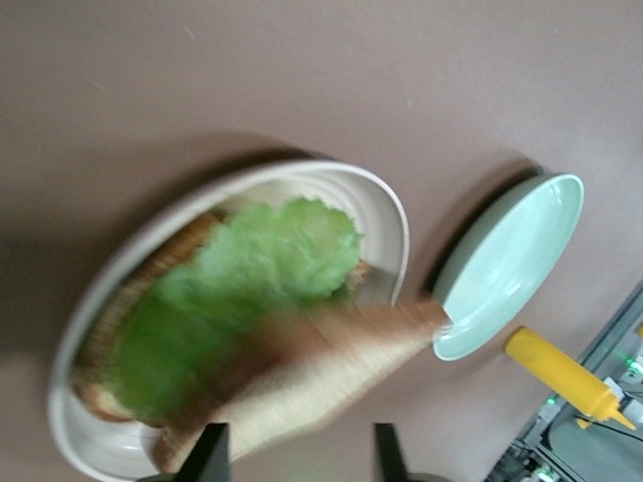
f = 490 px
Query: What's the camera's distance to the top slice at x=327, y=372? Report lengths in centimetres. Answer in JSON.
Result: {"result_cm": 19}
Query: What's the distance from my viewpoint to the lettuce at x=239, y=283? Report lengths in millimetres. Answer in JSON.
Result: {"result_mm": 187}
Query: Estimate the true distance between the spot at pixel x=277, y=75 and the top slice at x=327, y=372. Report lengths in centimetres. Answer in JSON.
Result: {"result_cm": 12}
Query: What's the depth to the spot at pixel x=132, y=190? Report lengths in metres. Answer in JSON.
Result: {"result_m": 0.19}
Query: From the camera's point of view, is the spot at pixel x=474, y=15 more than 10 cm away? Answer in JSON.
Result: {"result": true}
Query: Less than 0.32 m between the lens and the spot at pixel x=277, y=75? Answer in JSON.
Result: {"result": true}
